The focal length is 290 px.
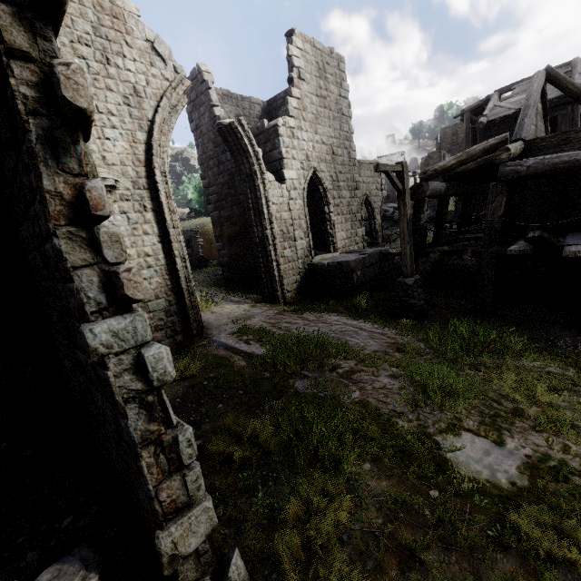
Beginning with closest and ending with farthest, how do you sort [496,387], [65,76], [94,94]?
[65,76]
[496,387]
[94,94]

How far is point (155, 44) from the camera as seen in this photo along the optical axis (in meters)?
8.03

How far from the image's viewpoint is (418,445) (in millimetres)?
4426

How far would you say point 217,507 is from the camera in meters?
3.82

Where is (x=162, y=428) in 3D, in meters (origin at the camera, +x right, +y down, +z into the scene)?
(-1.21, 1.30, 2.74)

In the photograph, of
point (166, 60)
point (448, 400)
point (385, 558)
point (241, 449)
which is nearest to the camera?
point (385, 558)

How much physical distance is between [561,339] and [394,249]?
12.5 metres

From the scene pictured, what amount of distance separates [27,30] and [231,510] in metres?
5.30

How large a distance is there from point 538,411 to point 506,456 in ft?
3.58

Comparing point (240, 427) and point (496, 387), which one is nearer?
point (240, 427)

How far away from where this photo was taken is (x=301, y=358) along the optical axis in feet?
23.4

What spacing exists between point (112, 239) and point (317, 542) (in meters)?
3.96

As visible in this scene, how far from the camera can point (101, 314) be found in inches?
105

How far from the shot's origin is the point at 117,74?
7426 mm

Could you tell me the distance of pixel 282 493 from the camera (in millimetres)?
3934

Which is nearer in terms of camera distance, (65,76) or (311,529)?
(65,76)

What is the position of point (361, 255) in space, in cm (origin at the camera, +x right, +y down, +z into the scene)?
(304, -149, 1240)

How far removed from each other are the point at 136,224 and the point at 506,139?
1043 cm

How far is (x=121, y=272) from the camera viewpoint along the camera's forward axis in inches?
105

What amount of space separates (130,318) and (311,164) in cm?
1226

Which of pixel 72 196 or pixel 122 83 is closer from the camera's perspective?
pixel 72 196

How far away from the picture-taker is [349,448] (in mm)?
4133

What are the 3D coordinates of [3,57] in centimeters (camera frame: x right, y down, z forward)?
(-224, -181, 226)
